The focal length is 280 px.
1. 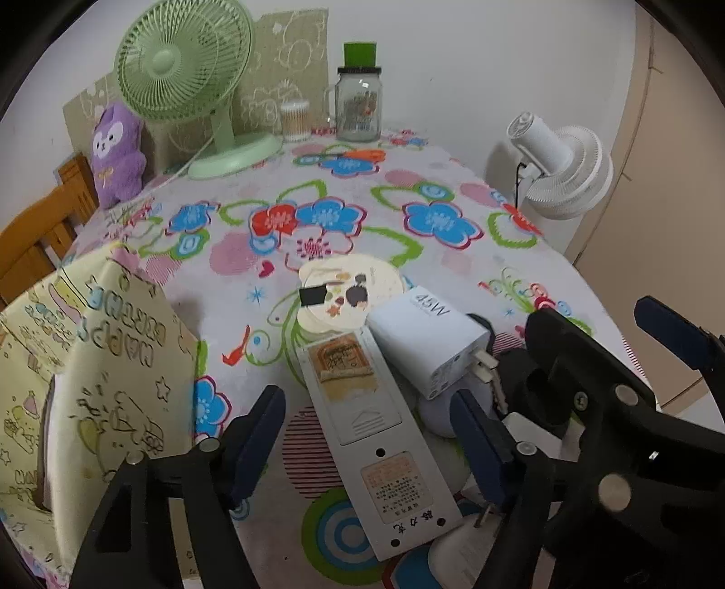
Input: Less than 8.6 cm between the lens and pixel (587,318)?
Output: no
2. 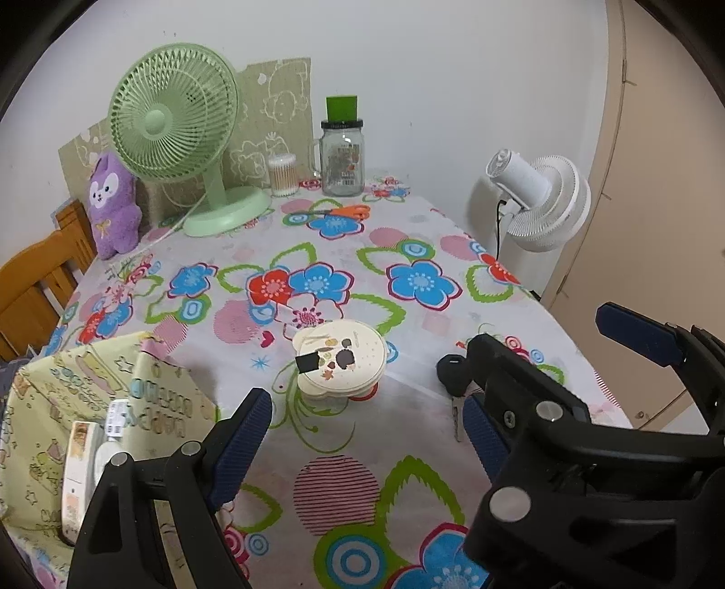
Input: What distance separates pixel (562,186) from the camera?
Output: 48.4 cm
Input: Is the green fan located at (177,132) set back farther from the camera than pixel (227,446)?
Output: yes
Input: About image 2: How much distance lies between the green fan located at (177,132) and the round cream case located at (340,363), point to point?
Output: 34.5 cm
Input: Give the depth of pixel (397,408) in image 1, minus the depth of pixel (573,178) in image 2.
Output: -32.4 cm
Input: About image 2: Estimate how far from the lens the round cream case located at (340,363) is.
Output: 21.6 cm
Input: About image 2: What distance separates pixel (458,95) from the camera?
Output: 48.6 cm
